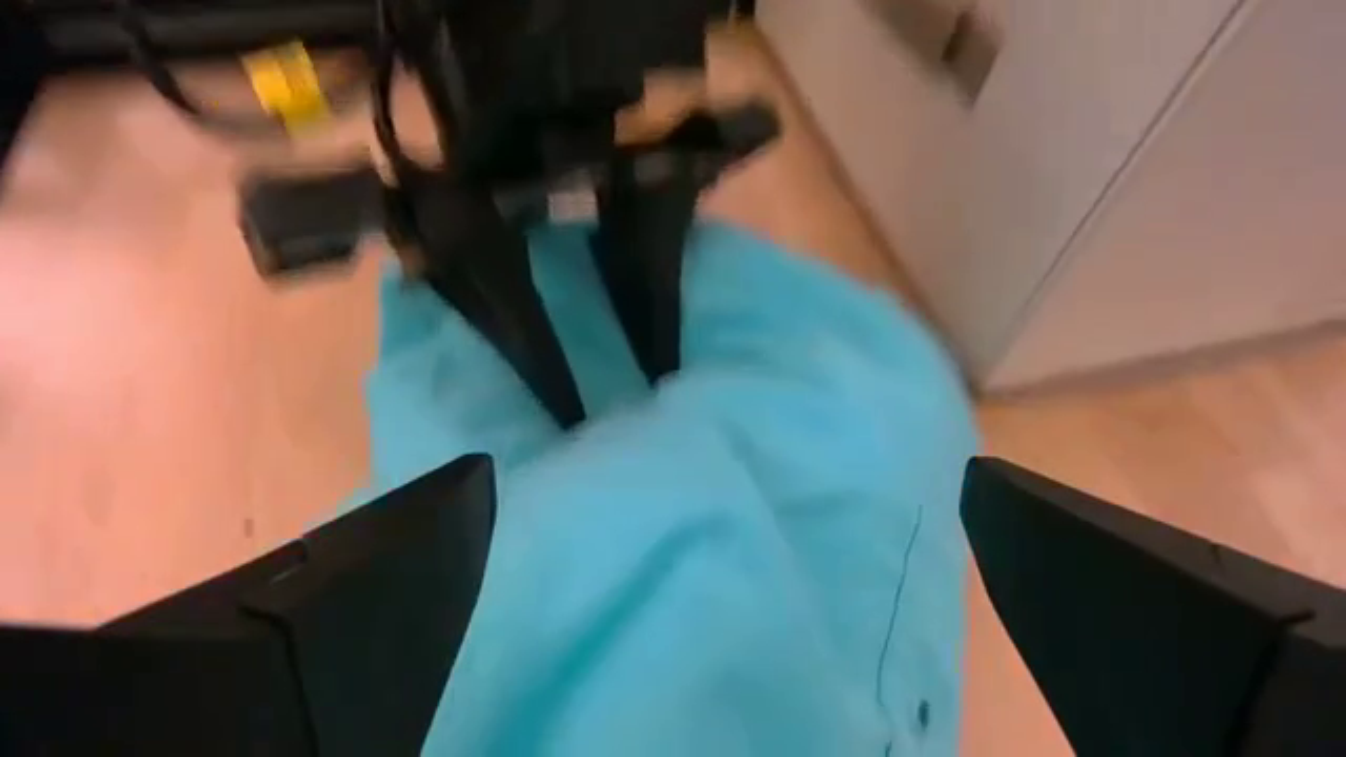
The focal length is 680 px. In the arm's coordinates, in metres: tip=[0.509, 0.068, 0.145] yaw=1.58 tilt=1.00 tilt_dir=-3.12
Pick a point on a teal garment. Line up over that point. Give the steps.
Teal garment: at (718, 619)
Where the gripper would land: (714, 638)
Gap right in the image: about 0.001 m
Gap up in the image: about 0.005 m
Image right, in the arm's axes = (cos(yaw), sin(yaw)) = (cos(1.58), sin(1.58)) = (-0.009, 1.000)
Image up, in the arm's axes = (-sin(yaw), cos(yaw)) = (-1.000, -0.009)
Move = gap right * image right + gap up * image up = 0.001 * (-0.009, 1.000) + 0.005 * (-1.000, -0.009) = (-0.005, 0.001) m
Target = tip + move = (0.509, 0.068) + (-0.005, 0.001) = (0.504, 0.069) m
Length of the move = sqrt((-0.005)^2 + 0.001^2) = 0.005 m
Already lined up (within 0.02 m)? 0.005 < 0.02, so yes
